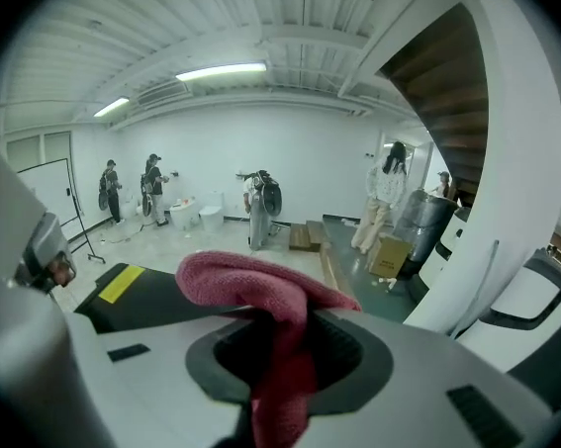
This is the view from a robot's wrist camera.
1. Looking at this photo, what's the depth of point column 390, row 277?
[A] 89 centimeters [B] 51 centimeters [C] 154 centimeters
[C]
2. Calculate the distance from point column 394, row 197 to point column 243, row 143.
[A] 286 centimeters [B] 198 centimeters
[A]
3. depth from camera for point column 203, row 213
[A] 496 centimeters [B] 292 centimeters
[B]
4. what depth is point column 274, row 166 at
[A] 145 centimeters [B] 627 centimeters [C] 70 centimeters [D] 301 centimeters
[D]
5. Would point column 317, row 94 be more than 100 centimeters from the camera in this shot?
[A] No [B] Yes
[B]
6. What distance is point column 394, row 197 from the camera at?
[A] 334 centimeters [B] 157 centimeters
[B]
